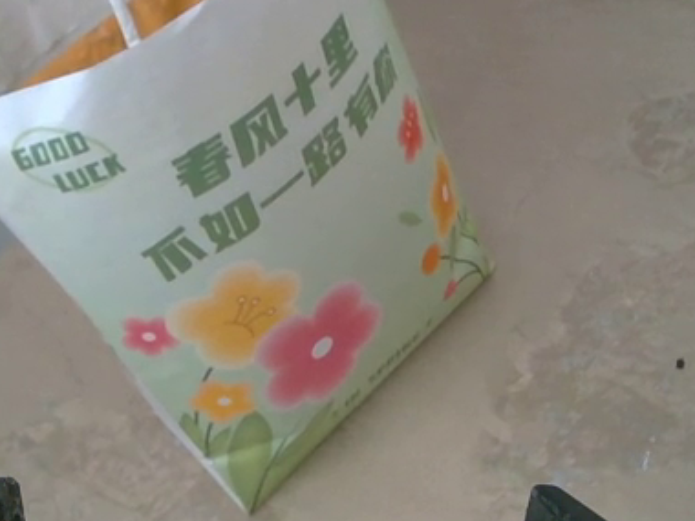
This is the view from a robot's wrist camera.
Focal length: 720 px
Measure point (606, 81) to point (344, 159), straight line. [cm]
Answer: Roughly 30.8 centimetres in a straight line.
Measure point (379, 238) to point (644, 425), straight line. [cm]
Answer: Roughly 15.5 centimetres in a straight line.
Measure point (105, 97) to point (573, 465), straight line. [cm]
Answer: Roughly 27.1 centimetres in a straight line.
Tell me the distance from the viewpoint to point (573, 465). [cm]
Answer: I'd say 35.2 centimetres.
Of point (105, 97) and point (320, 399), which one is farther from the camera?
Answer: Point (320, 399) is further.
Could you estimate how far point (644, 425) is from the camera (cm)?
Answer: Its depth is about 35.5 centimetres.
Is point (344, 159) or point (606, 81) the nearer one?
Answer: Point (344, 159) is the nearer one.
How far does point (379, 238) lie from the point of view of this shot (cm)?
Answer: 33.2 centimetres from the camera.
